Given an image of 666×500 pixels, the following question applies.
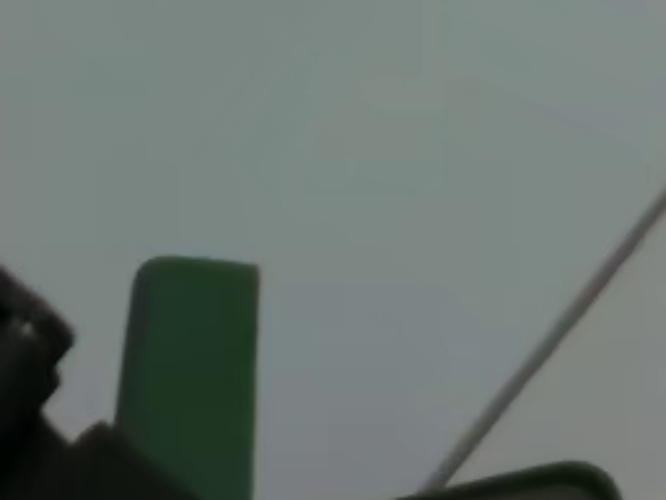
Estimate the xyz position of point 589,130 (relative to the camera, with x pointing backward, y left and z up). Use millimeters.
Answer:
(-384, -63, 29)

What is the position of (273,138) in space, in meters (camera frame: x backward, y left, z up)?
(-0.443, 0.017, 0.032)

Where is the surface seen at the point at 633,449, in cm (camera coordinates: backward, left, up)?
(-36.1, -6.8, -4.5)

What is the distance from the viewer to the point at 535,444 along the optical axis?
37.5cm

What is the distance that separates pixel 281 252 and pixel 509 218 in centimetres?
7.1

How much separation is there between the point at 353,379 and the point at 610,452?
0.243 feet

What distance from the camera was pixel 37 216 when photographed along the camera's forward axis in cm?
48.8

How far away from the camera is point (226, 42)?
0.462 meters

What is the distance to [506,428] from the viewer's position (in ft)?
1.247

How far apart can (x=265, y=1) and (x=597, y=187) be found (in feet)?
0.420

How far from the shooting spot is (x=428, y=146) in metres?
0.411

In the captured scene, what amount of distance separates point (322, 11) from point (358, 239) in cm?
7.1

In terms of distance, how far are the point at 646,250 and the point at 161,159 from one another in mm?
160

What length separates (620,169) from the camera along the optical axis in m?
0.377

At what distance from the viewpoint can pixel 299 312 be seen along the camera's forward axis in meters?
0.423

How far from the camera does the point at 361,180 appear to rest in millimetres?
422

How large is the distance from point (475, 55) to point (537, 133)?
1.20 inches

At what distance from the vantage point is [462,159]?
0.405 m
